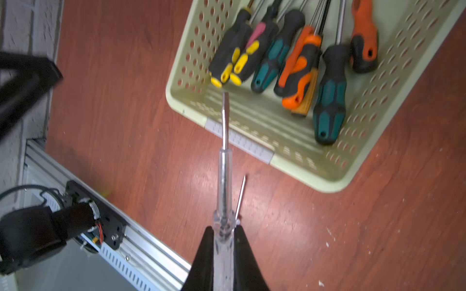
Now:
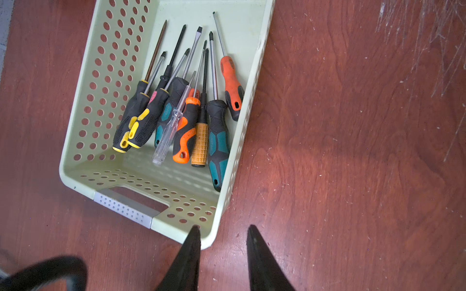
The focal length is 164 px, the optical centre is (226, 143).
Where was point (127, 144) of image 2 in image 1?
[227, 78]
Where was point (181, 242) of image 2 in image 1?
[308, 183]
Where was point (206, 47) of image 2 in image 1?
out of view
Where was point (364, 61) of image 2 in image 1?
out of view
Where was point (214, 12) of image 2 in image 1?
out of view
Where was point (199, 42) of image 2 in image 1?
out of view
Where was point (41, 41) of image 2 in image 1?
out of view
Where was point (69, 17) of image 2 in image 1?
out of view
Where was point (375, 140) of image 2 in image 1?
out of view
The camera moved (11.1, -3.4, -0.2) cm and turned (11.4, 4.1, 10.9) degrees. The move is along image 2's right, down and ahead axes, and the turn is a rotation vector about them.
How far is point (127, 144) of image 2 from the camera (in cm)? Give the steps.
Same point in image 1: (227, 78)
Lens distortion: small
Without the rotation = (227, 78) rotated by (-11.4, -4.1, -10.9) degrees = (207, 115)
Disparity in x = 207 - 127 = 80 px
Pixels from centre = 207 - 226 = -19 px
Depth = (focal length * move right - pixels from centre * move ahead) / disparity = (164 * 11.1 - (-19) * (-0.2)) / 80 = (1820.4 - 3.8) / 80 = 1816.6 / 80 = 22.7 cm
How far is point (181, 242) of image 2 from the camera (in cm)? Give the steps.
Same point in image 1: (308, 183)
Lens distortion: small, but non-square pixels can throw off triangulation
Depth ~ 14.6 cm
